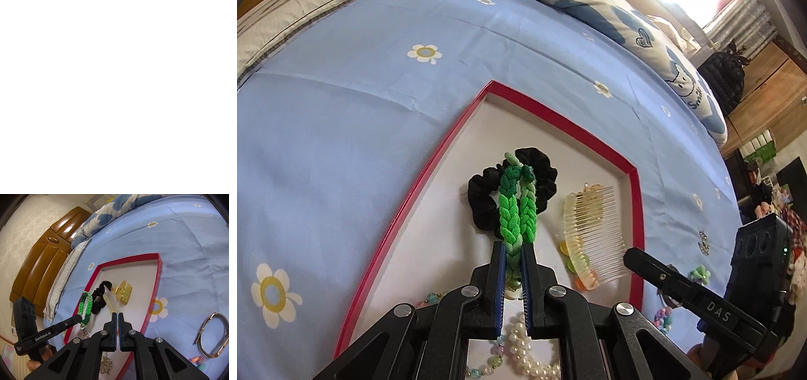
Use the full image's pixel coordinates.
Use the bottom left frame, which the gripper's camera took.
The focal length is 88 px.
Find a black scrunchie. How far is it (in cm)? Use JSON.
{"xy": [99, 301], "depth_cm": 21.1}
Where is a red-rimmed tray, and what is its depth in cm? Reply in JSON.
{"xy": [158, 274], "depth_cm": 14.0}
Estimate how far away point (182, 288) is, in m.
0.116
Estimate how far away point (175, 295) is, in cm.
12.1
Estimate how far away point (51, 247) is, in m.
0.742
